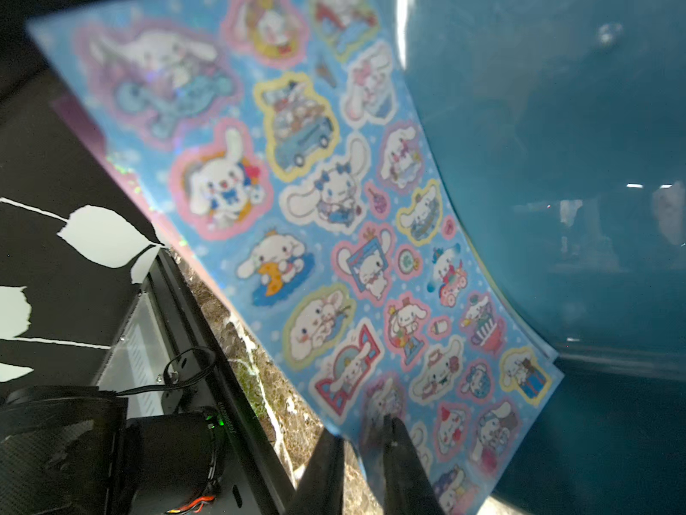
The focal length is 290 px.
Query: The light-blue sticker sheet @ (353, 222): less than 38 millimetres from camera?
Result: no
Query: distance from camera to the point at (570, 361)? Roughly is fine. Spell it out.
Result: one hundred twenty-two millimetres
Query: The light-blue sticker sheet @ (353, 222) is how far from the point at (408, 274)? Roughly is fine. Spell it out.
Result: thirty millimetres
